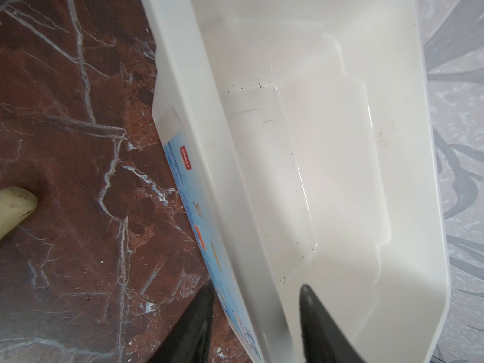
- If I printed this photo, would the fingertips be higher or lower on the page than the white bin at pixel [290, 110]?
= lower
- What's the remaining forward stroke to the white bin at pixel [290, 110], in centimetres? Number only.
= 25
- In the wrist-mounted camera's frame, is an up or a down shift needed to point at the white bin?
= up
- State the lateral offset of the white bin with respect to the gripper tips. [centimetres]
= right by 5
